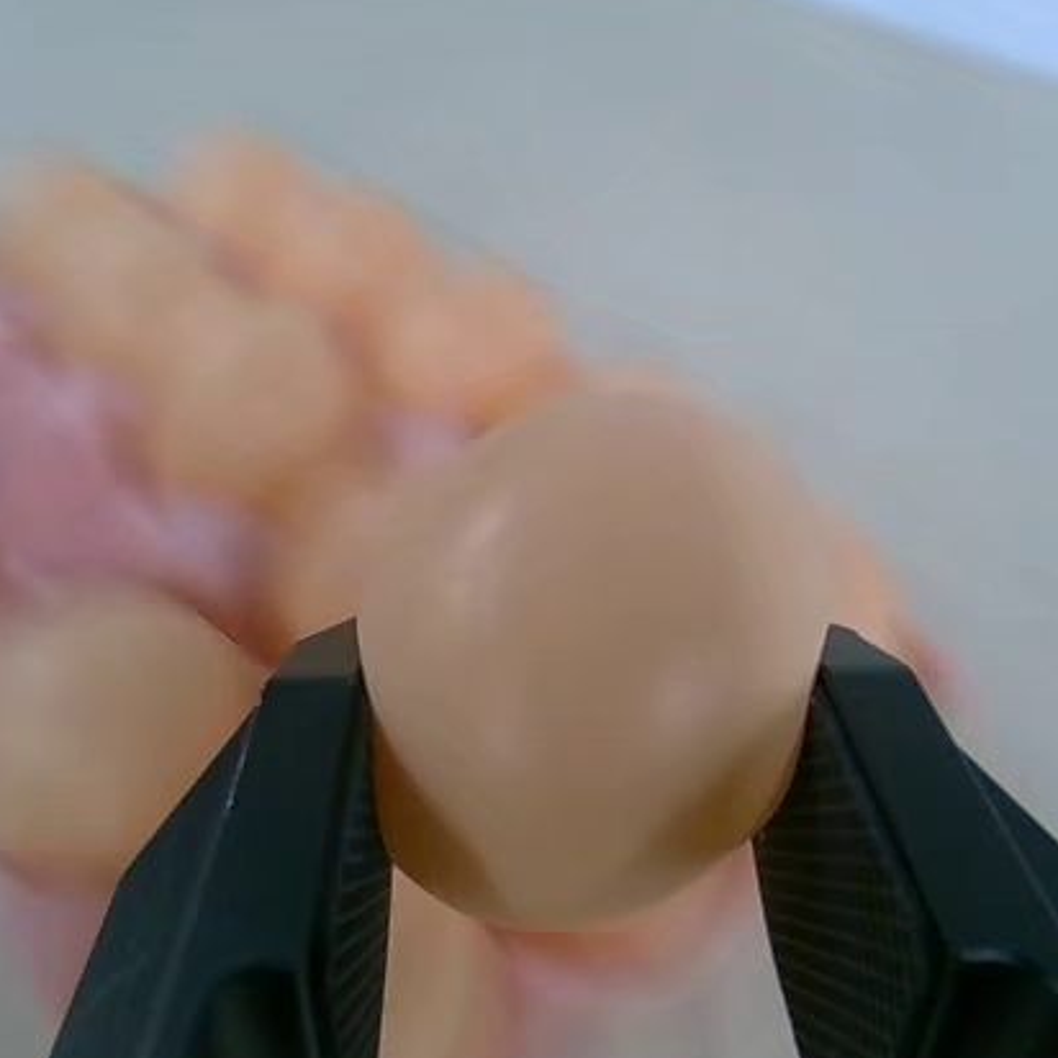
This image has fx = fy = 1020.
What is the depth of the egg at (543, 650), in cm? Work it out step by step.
Real size ≈ 3.4 cm
Edges: (362, 600), (803, 722)
Apparent size = sqrt((803 - 362)^2 + (722 - 600)^2) = 458 px
Depth = focal length * real size / apparent size = 1020 * 3.4 / 458 = 7.6 cm
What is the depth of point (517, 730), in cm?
7.0
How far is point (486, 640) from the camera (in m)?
0.072
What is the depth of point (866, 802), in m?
0.065
